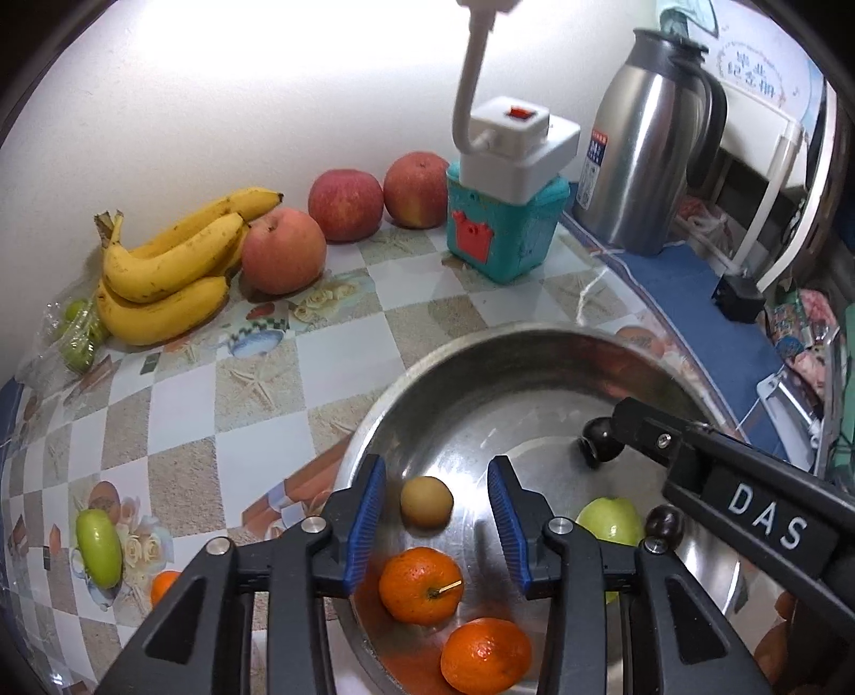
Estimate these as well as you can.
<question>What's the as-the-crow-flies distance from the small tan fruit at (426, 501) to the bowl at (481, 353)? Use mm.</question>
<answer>85</answer>
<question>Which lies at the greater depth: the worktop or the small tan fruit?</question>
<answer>worktop</answer>
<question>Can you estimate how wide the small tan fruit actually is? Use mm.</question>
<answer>26</answer>
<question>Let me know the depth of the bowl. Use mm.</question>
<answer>182</answer>
